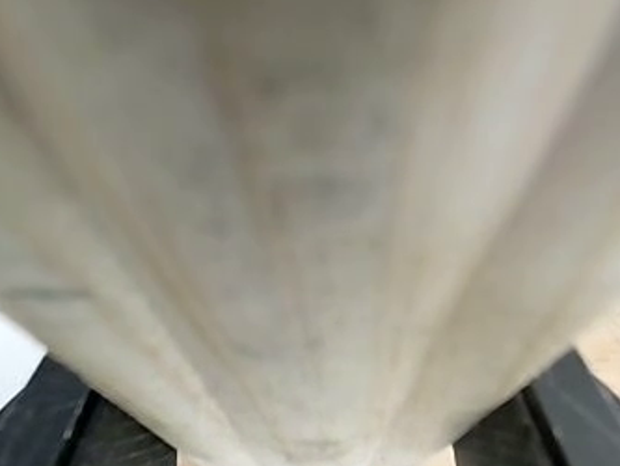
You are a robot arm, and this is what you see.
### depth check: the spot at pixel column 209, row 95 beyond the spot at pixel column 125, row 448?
no

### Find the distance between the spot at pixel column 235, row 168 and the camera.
roughly 1.7 inches

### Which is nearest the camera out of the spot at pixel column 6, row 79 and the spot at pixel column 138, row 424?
the spot at pixel column 6, row 79

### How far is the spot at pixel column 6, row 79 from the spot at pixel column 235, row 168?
roughly 0.6 inches

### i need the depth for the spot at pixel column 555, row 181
roughly 1.8 inches

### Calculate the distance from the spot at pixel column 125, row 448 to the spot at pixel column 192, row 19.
roughly 2.1 inches

